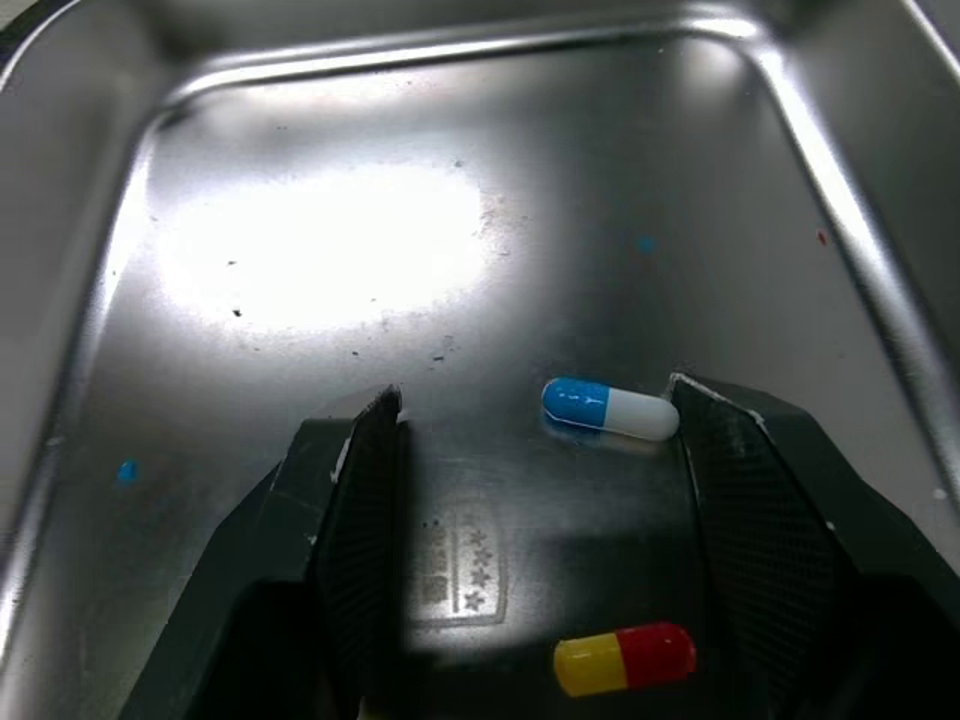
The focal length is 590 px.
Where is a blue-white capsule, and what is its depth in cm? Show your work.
Location: (608, 408)
Endpoints: (542, 396), (678, 423)
Apparent size = sqrt((678 - 542)^2 + (423 - 396)^2) = 139 px
Real size: about 2.3 cm
Distance from the camera = focal length * real size / apparent size = 590 * 2.3 / 139 = 9.8 cm
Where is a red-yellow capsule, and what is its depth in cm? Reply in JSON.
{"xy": [623, 659], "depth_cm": 8.1}
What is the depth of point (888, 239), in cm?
10.7
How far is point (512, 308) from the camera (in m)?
0.112
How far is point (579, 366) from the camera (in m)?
0.105
